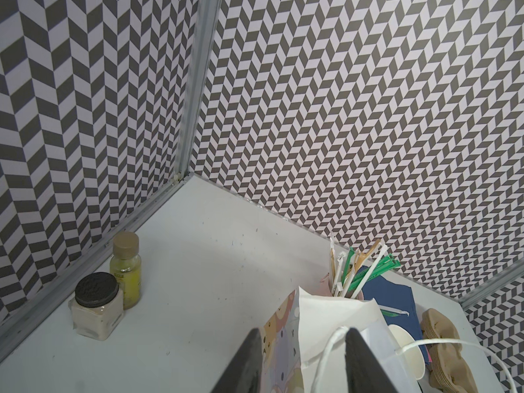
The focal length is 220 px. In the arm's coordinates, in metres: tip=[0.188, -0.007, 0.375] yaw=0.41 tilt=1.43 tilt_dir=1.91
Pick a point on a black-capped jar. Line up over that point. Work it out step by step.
Black-capped jar: at (96, 309)
Going straight down, the gripper lands: below the image
Offset right in the image: about -0.154 m
Offset up in the image: about 0.118 m
Image right, in the arm's axes = (cos(yaw), sin(yaw)) = (cos(0.41), sin(0.41)) = (0.917, 0.399)
Image up, in the arm's axes = (-sin(yaw), cos(yaw)) = (-0.399, 0.917)
Move = offset right * image right + offset up * image up = -0.154 * (0.917, 0.399) + 0.118 * (-0.399, 0.917) = (-0.188, 0.047) m
Target = tip + move = (0.188, -0.007) + (-0.188, 0.047) = (0.000, 0.040) m
Length of the move = sqrt((-0.188)^2 + 0.047^2) = 0.194 m
Lined up to begin with (within 0.02 m)? 0.194 >= 0.02, so no
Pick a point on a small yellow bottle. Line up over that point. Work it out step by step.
Small yellow bottle: at (126, 267)
Going straight down, the gripper lands: below the image
Offset right in the image: about -0.147 m
Offset up in the image: about 0.169 m
Image right, in the arm's axes = (cos(yaw), sin(yaw)) = (cos(0.41), sin(0.41)) = (0.917, 0.399)
Image up, in the arm's axes = (-sin(yaw), cos(yaw)) = (-0.399, 0.917)
Move = offset right * image right + offset up * image up = -0.147 * (0.917, 0.399) + 0.169 * (-0.399, 0.917) = (-0.202, 0.096) m
Target = tip + move = (0.188, -0.007) + (-0.202, 0.096) = (-0.014, 0.089) m
Length of the move = sqrt((-0.202)^2 + 0.096^2) = 0.224 m
Lined up to begin with (within 0.02 m)? 0.224 >= 0.02, so no
